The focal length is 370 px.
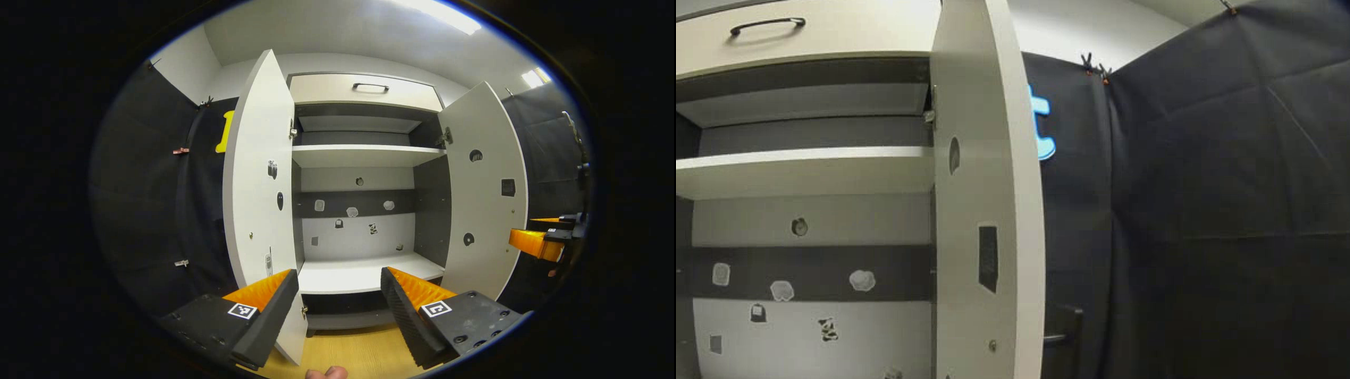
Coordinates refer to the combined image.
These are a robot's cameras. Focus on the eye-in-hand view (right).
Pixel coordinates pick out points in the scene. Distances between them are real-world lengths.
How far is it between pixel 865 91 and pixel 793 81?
0.406 feet

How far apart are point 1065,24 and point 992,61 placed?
4.647 ft

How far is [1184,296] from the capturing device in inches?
33.84

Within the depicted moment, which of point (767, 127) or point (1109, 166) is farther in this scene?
point (1109, 166)

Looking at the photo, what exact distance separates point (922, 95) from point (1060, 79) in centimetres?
78.0

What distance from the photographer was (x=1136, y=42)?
155.8cm

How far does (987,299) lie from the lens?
211 millimetres

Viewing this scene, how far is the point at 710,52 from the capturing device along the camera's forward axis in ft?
1.143

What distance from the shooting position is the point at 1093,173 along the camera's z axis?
1180mm

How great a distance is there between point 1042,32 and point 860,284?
1.234 meters

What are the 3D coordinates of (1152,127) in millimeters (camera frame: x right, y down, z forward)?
(450, -228, 1078)

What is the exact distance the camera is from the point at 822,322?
584mm

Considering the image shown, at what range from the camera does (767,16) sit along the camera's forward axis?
0.394 meters

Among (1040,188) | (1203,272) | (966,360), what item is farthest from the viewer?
(1203,272)

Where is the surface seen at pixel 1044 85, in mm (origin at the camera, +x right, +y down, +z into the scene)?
(130, -401, 1213)

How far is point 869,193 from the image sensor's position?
657 mm

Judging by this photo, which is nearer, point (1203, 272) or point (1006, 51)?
point (1006, 51)
